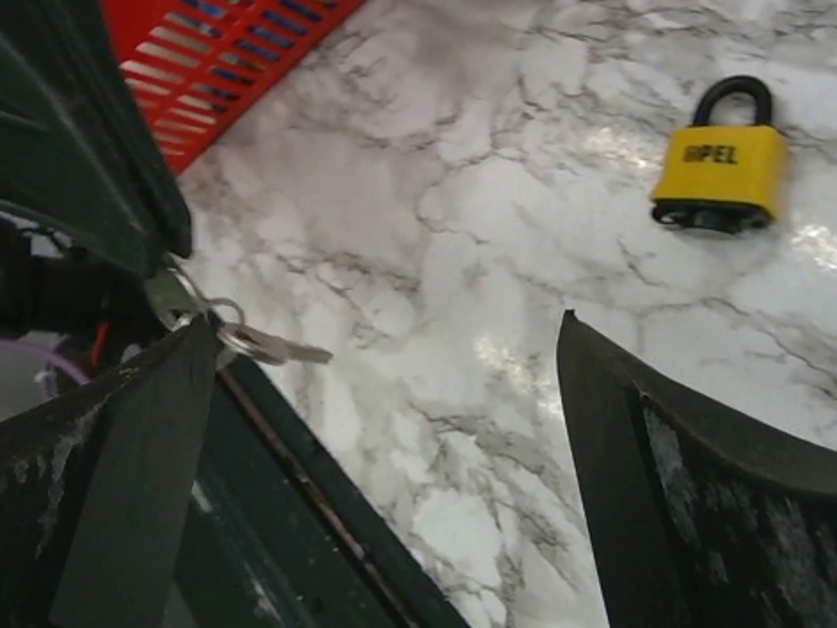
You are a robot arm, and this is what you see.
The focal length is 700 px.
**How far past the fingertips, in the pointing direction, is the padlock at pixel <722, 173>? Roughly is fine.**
Counting only the direction the gripper points, the padlock at pixel <722, 173> is ahead of the jaw tips by 12 cm.

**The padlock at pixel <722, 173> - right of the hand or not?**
Yes

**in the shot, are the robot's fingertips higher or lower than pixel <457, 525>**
In the shot, the robot's fingertips appear higher than pixel <457, 525>.

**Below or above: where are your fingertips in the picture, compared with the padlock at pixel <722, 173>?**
The fingertips appear below the padlock at pixel <722, 173> in the picture.

